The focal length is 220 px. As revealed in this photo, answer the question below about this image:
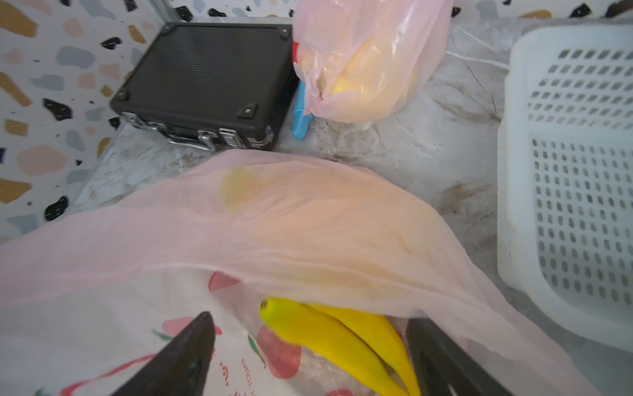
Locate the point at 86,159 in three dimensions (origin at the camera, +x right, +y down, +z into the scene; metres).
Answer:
(-0.473, -0.072, 0.465)

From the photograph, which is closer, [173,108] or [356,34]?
[356,34]

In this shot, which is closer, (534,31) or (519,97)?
(519,97)

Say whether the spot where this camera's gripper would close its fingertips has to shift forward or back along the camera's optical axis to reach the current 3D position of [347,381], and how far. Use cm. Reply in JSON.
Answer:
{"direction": "forward", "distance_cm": 12.0}

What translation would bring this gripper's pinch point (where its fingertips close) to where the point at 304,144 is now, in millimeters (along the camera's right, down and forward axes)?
(-12, -127, 254)

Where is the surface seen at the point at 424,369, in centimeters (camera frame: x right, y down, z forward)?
(4.3, 6.0, 8.3)

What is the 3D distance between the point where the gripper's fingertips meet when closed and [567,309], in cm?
17.1

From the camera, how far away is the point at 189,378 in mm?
79

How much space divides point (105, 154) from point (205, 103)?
0.265 metres

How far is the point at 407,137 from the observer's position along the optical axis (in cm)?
32.2

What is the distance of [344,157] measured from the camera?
0.328 metres

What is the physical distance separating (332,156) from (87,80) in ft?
1.710

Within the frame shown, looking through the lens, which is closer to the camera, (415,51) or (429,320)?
(429,320)

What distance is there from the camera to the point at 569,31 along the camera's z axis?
0.214 m

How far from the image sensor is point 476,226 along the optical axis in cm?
26.3

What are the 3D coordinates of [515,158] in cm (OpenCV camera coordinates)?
(16.8, -2.9, 18.2)

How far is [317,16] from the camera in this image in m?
0.261

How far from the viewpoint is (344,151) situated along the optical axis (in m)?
0.332

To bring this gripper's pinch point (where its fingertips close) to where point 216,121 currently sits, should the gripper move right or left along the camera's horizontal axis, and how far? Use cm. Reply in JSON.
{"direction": "left", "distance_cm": 13.8}

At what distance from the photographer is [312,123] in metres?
0.360

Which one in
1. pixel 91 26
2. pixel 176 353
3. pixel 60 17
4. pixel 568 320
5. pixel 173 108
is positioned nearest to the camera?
pixel 176 353

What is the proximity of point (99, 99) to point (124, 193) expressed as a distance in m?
0.242

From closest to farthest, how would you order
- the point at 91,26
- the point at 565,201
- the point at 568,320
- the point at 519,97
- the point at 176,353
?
the point at 176,353 < the point at 568,320 < the point at 519,97 < the point at 565,201 < the point at 91,26

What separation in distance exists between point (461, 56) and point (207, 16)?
563 millimetres

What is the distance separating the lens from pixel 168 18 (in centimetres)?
54.9

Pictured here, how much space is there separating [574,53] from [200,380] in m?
0.388

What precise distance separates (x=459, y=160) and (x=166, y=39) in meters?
0.538
